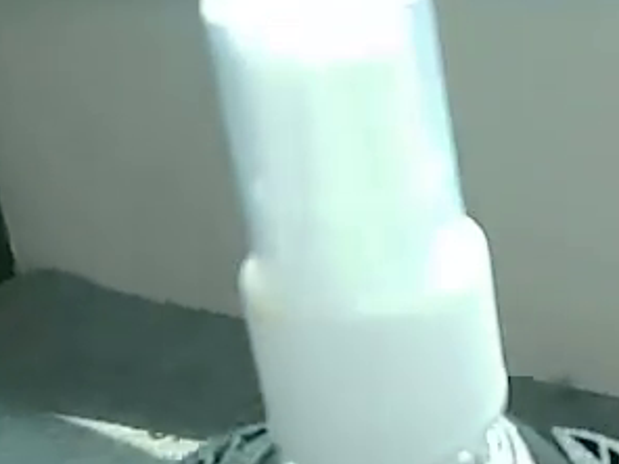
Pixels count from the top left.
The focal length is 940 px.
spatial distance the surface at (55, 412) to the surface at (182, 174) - 160 mm
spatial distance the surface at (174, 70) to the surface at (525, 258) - 240 mm
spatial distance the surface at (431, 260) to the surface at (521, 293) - 397 mm
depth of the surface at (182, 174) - 603 mm
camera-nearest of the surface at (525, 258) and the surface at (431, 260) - The surface at (431, 260)
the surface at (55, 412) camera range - 536 mm
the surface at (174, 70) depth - 573 mm
